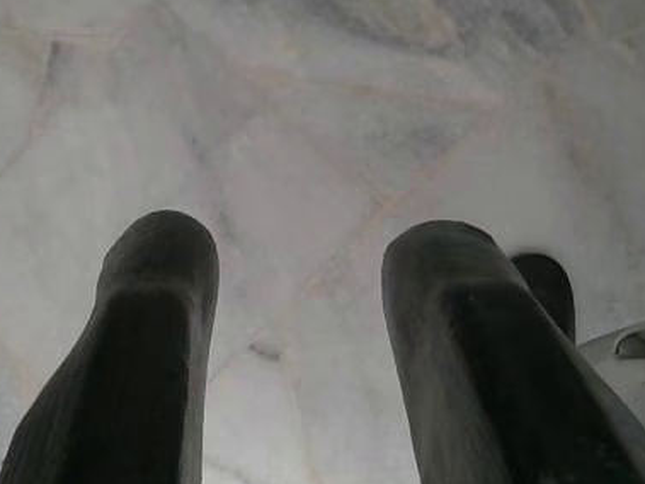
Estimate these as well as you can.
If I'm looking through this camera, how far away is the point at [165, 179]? Roughly 0.677 metres.
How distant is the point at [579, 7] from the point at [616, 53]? Roughly 0.053 metres.
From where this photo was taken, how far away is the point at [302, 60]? Roughly 0.662 metres.
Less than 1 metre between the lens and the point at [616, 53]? Yep.
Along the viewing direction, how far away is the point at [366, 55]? Roughly 0.656 metres.
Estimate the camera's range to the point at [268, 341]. Roughly 0.670 metres.
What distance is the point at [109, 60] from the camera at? Roughly 0.682 metres.
